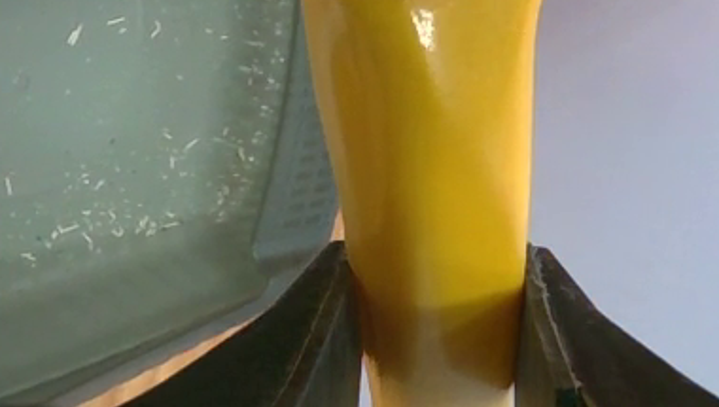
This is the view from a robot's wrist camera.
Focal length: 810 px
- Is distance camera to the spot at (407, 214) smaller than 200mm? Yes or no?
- Yes
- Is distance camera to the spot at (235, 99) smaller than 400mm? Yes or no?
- No
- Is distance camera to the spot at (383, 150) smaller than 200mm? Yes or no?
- Yes
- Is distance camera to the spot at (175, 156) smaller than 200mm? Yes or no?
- No
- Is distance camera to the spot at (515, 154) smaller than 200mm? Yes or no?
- Yes
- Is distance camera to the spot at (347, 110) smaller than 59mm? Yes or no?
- No
